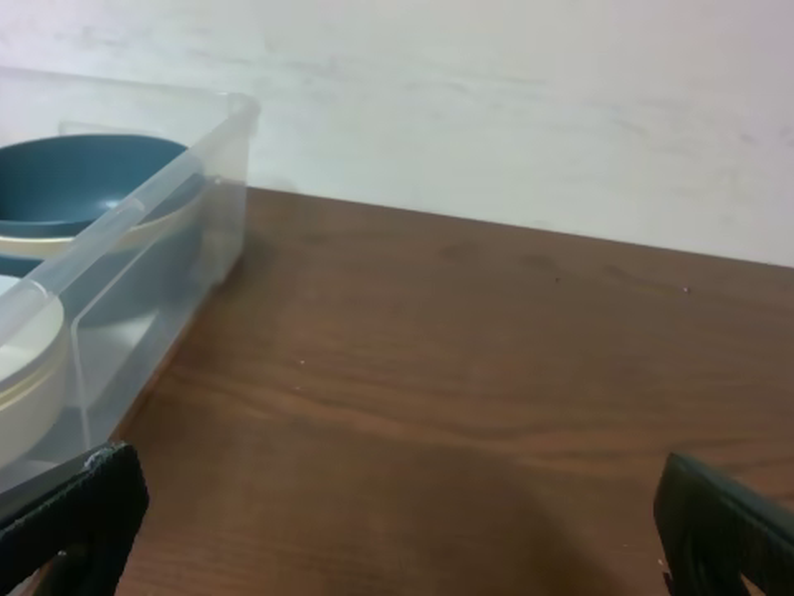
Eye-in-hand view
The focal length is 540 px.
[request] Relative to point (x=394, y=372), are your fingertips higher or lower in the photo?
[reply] lower
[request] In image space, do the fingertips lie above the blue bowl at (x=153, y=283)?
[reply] no
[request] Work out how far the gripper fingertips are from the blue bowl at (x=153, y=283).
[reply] about 0.272 metres
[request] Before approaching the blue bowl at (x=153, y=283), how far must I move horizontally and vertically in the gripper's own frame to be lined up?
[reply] 0.145 metres to the left, 0.056 metres down
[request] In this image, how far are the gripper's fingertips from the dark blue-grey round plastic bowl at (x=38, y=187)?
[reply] about 0.427 metres
